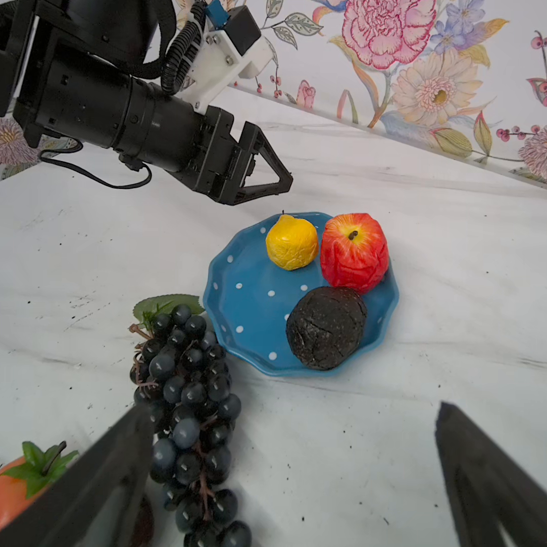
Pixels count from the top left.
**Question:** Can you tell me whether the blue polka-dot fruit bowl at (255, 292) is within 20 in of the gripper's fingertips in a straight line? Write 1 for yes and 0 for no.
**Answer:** 1

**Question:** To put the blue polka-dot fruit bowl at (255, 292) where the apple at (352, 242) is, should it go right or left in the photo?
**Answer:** right

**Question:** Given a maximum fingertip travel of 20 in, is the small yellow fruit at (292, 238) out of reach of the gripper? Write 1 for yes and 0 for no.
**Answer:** 0

